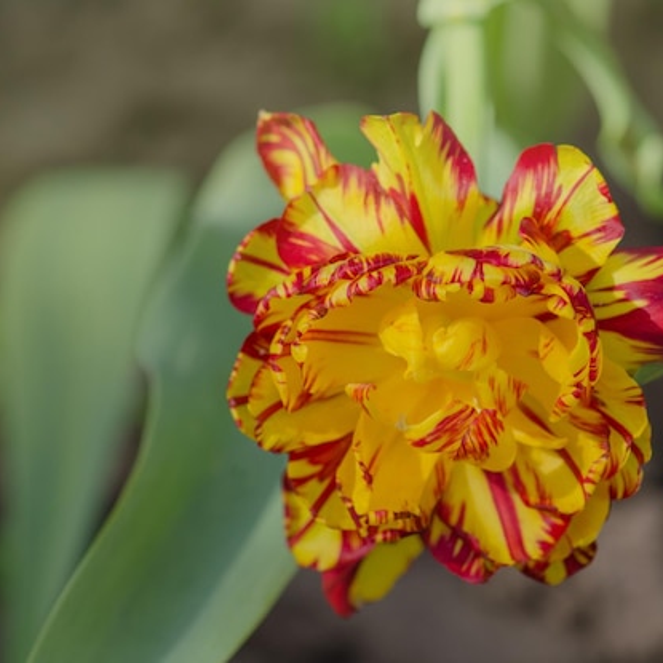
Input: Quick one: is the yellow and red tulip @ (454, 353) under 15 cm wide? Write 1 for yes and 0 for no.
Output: 1
